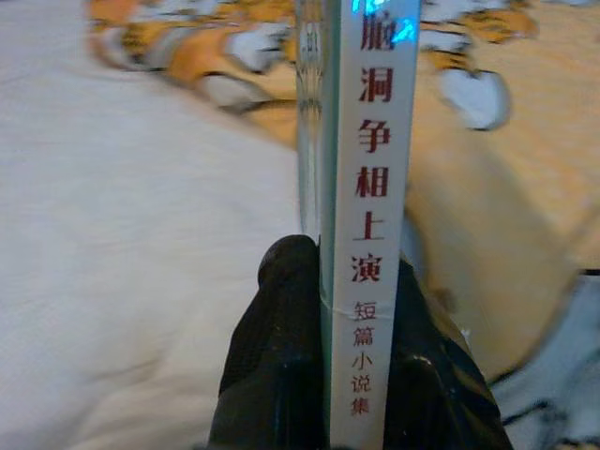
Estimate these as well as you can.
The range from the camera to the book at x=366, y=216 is 5.7 cm.
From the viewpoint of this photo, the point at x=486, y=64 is 53.8 cm away.
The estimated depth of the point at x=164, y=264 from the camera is 34.9 cm.
